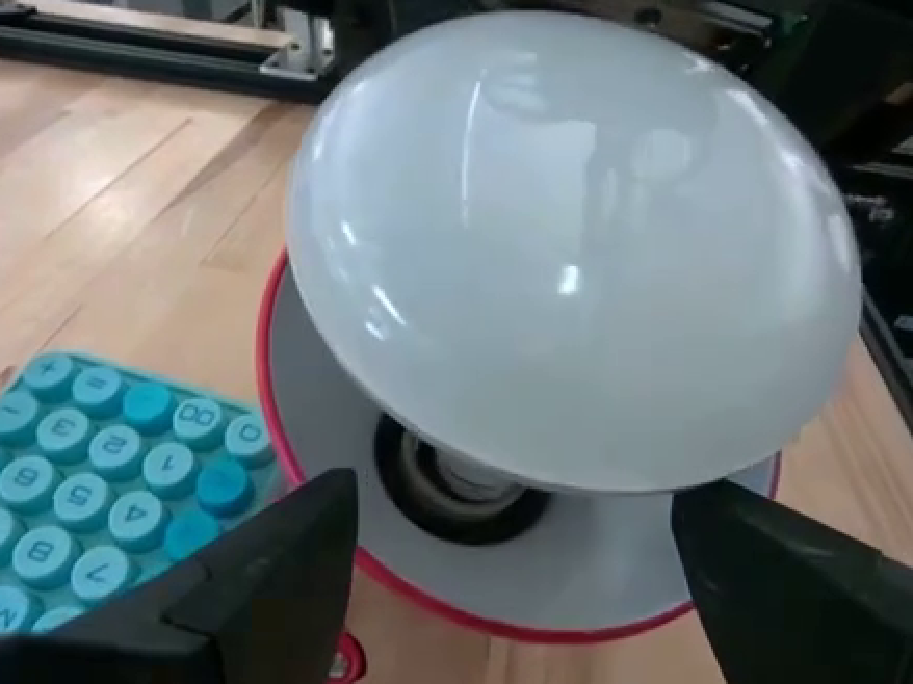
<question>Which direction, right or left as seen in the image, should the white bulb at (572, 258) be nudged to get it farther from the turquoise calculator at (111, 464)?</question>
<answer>Right</answer>
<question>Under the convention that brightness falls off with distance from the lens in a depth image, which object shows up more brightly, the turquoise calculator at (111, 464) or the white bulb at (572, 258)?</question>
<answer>The white bulb</answer>
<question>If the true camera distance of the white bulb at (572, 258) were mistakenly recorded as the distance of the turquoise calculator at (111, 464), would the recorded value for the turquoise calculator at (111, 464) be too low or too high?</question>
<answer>Too low</answer>
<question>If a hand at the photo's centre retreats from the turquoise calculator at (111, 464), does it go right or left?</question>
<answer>Right</answer>
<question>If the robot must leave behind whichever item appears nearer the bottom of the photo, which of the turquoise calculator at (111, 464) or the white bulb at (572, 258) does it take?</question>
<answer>The white bulb</answer>
